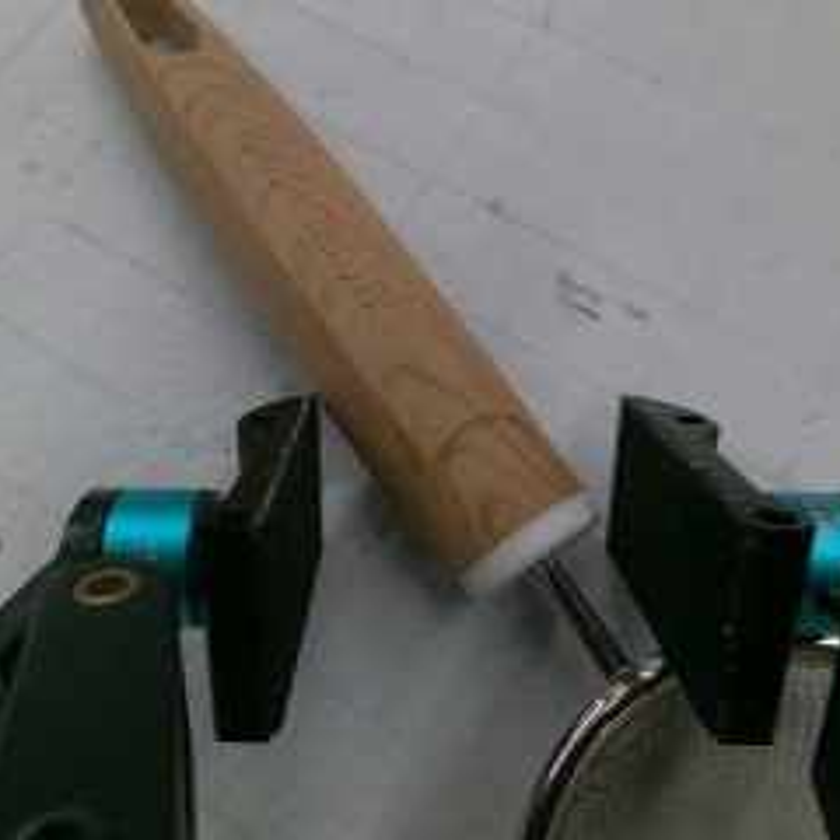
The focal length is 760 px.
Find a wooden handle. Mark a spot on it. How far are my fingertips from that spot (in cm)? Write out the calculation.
Where the fingertips would meet: pixel (460, 470), depth ≈ 11.4 cm
Wooden handle: pixel (428, 411), depth ≈ 9.4 cm
Ahead = object depth − fingertip depth = 9.4 − 11.4 = -2.0 cm
Right of the fingertips ≈ -0.6 cm
Down from the fingertips ≈ -0.9 cm
Straight-line distance = √(ahead² + right² + down²) = √((-2.0)² + (-0.6)² + (-0.9)²) = 2.3 cm
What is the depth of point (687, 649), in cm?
7.8
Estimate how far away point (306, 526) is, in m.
0.09
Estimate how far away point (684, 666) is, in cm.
7.8
